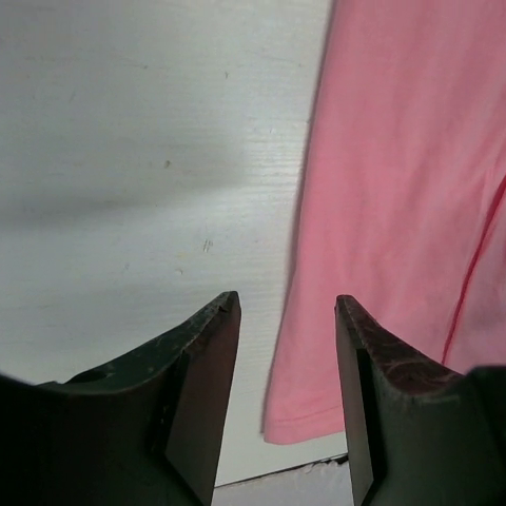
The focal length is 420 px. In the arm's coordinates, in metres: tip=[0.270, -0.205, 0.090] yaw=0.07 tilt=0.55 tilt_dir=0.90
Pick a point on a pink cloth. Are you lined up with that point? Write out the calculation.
Pink cloth: at (475, 120)
Spot straight below the gripper: (236, 228)
Error right in the picture ≈ 0.133 m
Error up in the picture ≈ 0.045 m
Picture right, in the arm's axes = (cos(yaw), sin(yaw)) = (cos(0.07), sin(0.07)) = (0.998, 0.070)
Picture up, in the arm's axes = (-sin(yaw), cos(yaw)) = (-0.070, 0.998)
Move = error right × picture right + error up × picture up = 0.133 × (0.998, 0.070) + 0.045 × (-0.070, 0.998) = (0.130, 0.054) m
New position = tip + move = (0.270, -0.205) + (0.130, 0.054) = (0.400, -0.151) m
Distance to move = √(0.130² + 0.054²) = 0.141 m
Lined up (within 0.02 m)? 0.141 ≥ 0.02, so no
